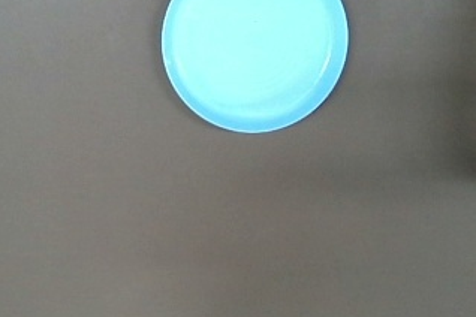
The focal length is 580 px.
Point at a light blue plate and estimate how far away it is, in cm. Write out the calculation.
Pixel: (253, 27)
Edges: (162, 39), (348, 39)
Apparent size = 348 − 162 = 186 px
Physical size ≈ 18.6 cm
Distance = focal length × physical size / apparent size = 580 × 18.6 / 186 = 58.0 cm
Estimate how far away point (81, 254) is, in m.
0.664
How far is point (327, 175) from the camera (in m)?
0.625
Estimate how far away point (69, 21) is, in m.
0.609
